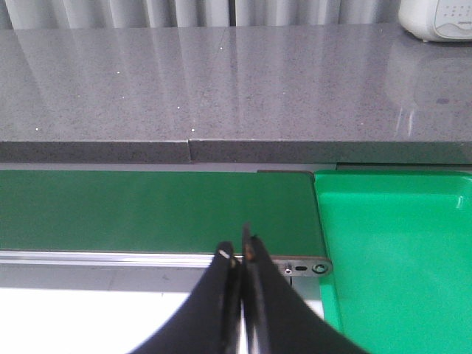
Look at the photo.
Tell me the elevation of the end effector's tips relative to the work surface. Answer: Roughly 7.2 inches
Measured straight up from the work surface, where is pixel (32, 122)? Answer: Roughly 0.0 inches
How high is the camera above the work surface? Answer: Roughly 10.9 inches
